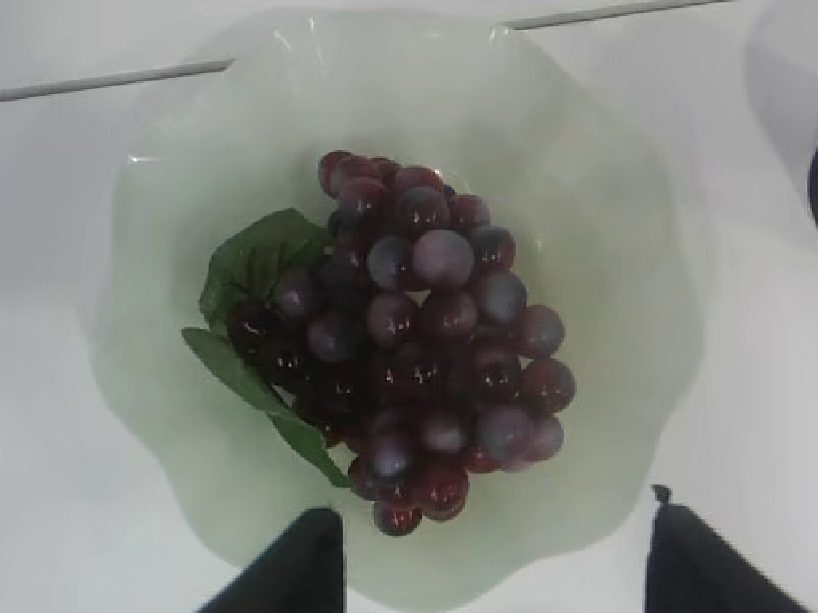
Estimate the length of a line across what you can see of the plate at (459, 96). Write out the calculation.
True size: about 21.4 cm
Opposite edges: (113, 258), (696, 360)
Size in the image = sqrt((696 - 113)^2 + (360 - 258)^2) = 592 px
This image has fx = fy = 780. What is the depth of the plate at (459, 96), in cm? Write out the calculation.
Distance from the camera = focal length * true size / size in the image = 780 * 21.4 / 592 = 28.2 cm
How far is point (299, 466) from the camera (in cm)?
30.2
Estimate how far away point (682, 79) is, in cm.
36.3
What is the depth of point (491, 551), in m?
0.33
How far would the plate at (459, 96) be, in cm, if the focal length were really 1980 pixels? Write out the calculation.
Distance from the camera = focal length * true size / size in the image = 1980 * 21.4 / 592 = 71.6 cm
